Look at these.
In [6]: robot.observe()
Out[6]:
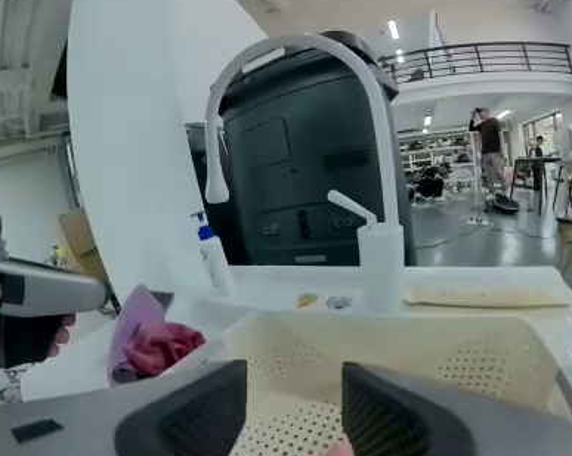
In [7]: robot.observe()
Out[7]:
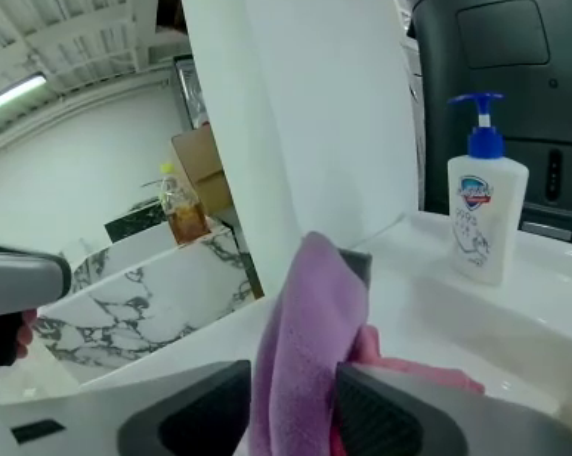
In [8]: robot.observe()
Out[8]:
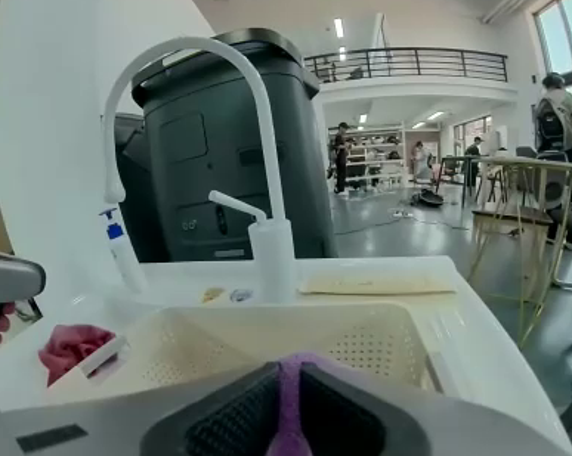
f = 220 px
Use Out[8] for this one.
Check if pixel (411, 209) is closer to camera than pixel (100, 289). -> No
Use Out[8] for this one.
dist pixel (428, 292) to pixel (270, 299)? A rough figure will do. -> 21 centimetres
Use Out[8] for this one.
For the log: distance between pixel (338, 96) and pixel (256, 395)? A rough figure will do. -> 585 centimetres
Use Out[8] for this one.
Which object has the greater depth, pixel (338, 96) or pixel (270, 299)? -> Pixel (338, 96)
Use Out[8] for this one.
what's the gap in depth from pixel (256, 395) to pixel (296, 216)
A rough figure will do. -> 54 centimetres
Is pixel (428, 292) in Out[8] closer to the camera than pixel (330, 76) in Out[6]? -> Yes
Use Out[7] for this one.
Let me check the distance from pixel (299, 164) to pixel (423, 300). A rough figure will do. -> 19 centimetres
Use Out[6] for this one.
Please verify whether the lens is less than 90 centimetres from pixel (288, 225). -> Yes
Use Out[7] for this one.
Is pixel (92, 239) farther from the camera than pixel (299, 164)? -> Yes
